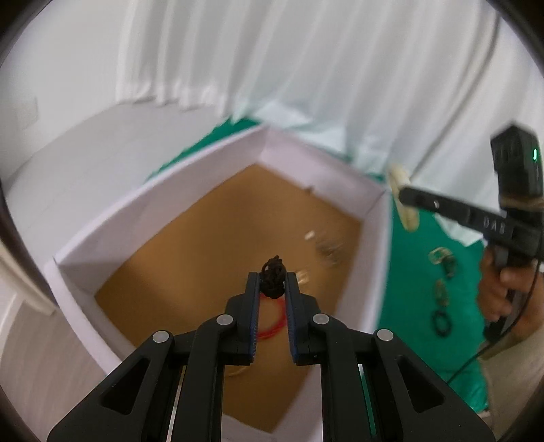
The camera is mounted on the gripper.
* **camera range to point (292, 318):** 8.2 cm
* **point (305, 240) vs point (345, 138) nearer:** point (305, 240)
* **viewer distance to point (292, 194):** 42.9 cm
* **measured distance point (287, 162) to point (375, 316):** 35.6 cm
* **depth at point (375, 316):** 18.6 cm
* **estimated depth of point (160, 151):** 43.7 cm
